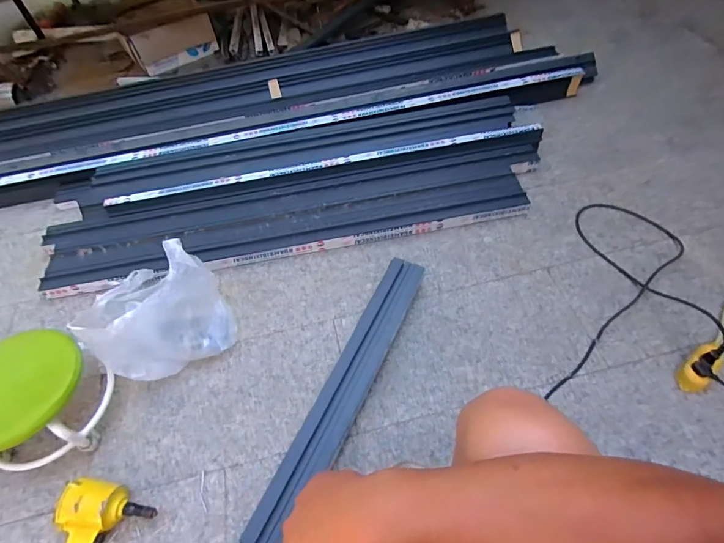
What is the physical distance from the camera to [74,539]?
0.778 metres

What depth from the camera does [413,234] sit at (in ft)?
3.980

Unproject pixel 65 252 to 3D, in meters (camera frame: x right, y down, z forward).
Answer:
(-0.893, -0.058, 1.224)

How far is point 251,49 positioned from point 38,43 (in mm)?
1167

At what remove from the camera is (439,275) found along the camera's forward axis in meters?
1.130

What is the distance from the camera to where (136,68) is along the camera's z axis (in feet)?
6.415

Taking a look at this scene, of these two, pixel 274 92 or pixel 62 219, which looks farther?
pixel 274 92

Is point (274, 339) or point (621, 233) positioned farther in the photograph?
point (621, 233)

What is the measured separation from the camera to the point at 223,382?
0.985m

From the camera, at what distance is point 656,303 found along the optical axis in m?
1.030

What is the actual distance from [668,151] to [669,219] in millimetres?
322

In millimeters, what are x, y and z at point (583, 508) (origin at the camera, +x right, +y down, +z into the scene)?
(149, 160, 274)

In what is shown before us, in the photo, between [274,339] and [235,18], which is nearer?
[274,339]

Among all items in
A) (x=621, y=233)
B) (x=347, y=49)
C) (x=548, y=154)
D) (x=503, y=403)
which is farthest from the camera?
(x=347, y=49)

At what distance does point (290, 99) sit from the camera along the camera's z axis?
1.641m

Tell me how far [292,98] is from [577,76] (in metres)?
1.114

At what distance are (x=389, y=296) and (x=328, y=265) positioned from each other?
25.9cm

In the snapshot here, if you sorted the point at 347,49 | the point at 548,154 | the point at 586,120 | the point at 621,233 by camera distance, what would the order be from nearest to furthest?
the point at 621,233
the point at 548,154
the point at 586,120
the point at 347,49

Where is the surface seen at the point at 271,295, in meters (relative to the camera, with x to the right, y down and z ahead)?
(-0.251, 0.067, 1.129)

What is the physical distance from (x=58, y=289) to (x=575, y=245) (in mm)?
1491

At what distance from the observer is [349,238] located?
47.54 inches

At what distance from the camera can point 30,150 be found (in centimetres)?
158.3

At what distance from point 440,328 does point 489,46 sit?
140.4 cm
